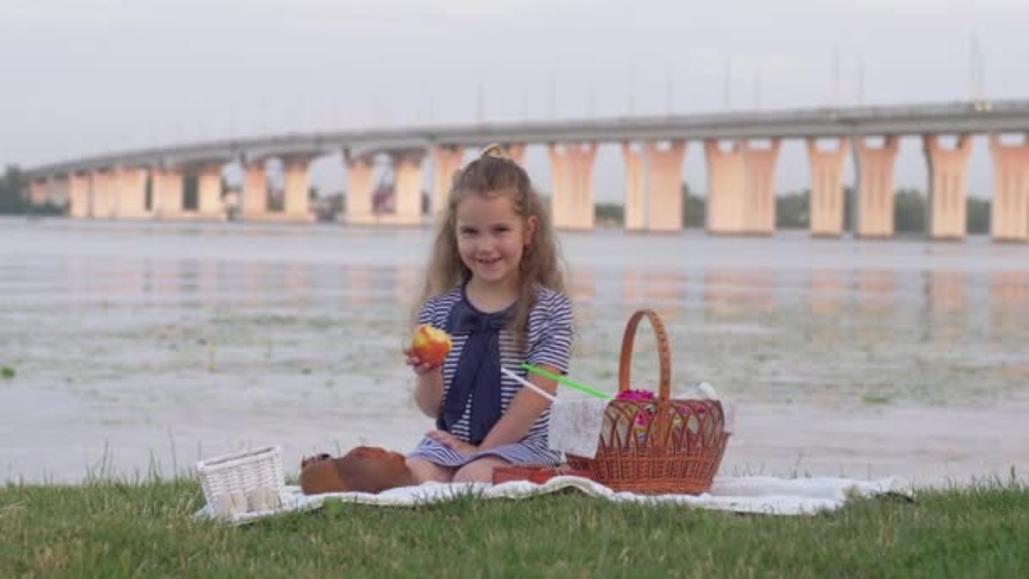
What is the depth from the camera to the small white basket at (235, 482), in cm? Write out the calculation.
Edge pixels: (202, 491), (284, 475)
Real span across the view ≈ 23.9 cm
Apparent span = √((284 − 202)² + (491 − 475)²) = 84 px
Focal length ≈ 1840 px
Distance = focal length × real span ÷ apparent span = 1840 × 23.9 ÷ 84 = 523.5 cm
